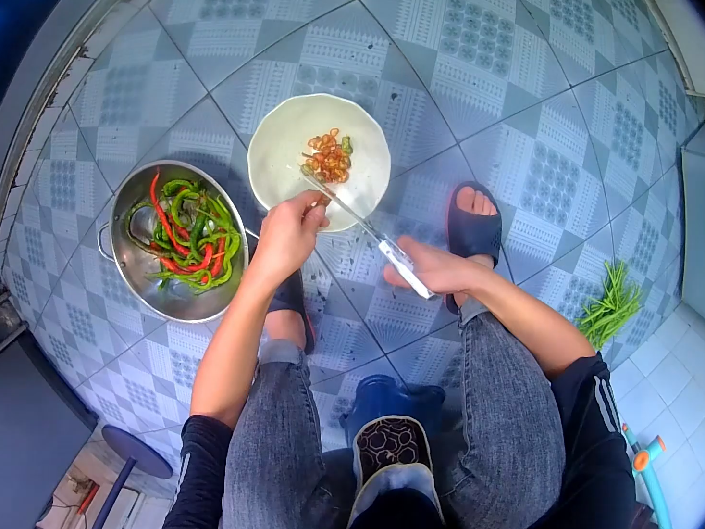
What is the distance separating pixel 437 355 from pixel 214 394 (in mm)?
464

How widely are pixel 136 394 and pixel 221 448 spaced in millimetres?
734

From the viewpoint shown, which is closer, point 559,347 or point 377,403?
point 559,347

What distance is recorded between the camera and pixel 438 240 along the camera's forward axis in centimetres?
50.8

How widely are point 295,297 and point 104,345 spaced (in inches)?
26.60

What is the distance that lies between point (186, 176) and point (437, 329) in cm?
56.2

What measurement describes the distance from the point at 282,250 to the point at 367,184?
7.20 inches

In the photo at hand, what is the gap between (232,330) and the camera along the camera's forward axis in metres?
0.30

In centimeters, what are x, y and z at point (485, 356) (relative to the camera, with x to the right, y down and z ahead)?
(16.3, 11.0, 32.1)

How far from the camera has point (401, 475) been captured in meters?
0.32

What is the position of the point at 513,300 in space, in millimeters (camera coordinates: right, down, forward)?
(185, 40, 302)

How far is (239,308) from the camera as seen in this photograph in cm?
30.3

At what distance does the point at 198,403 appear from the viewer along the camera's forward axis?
0.984 feet

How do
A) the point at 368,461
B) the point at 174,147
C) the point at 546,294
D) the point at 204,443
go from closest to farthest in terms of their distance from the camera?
1. the point at 204,443
2. the point at 368,461
3. the point at 174,147
4. the point at 546,294

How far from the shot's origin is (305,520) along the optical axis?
0.596ft

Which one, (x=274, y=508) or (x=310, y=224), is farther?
(x=310, y=224)

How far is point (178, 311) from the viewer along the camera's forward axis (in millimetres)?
502

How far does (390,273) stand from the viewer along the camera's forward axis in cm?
33.9

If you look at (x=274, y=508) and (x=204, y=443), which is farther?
(x=204, y=443)

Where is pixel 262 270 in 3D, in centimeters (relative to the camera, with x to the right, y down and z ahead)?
(-9.6, 0.6, 30.7)

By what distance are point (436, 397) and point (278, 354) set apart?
1.309 feet

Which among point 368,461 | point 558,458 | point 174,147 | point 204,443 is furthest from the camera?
point 174,147

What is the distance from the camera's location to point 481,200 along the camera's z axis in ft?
1.48
